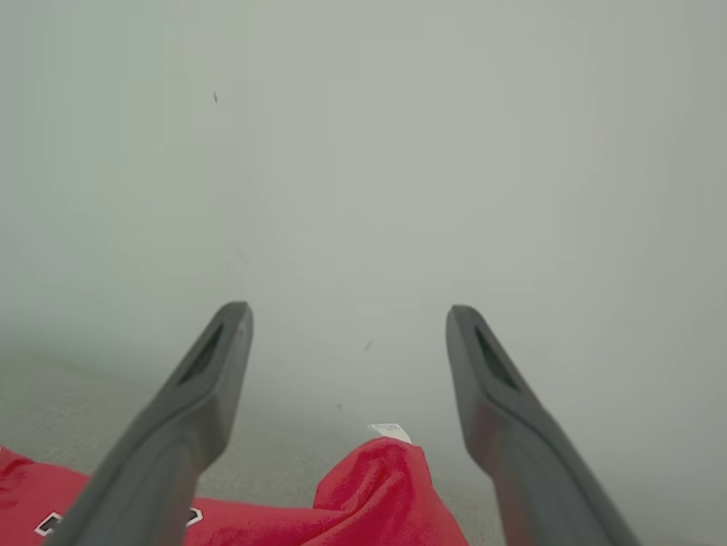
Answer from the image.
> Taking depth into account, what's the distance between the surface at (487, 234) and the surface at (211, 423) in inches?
16.4
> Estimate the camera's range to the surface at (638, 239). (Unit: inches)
16.8
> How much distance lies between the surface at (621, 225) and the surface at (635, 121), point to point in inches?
3.4
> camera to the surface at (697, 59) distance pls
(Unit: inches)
14.8
